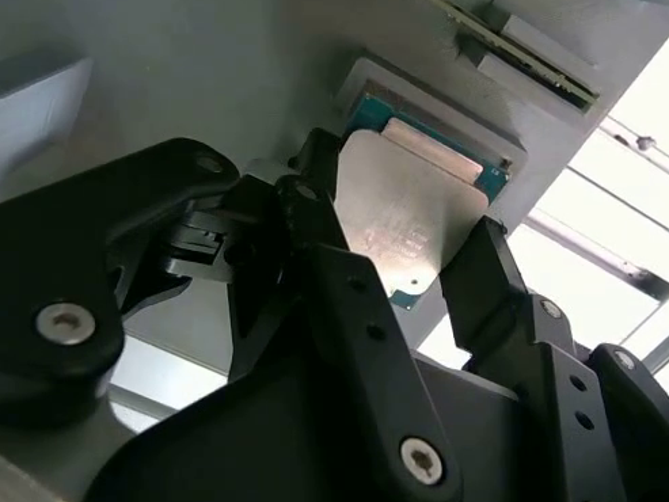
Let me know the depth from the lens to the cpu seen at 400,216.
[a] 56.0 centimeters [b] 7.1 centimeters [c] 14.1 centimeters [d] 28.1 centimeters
[c]
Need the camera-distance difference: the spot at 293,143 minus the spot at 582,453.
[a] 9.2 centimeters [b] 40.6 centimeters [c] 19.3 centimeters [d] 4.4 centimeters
[a]
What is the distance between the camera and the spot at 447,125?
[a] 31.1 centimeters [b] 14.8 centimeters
[b]
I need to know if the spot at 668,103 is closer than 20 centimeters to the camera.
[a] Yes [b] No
[a]
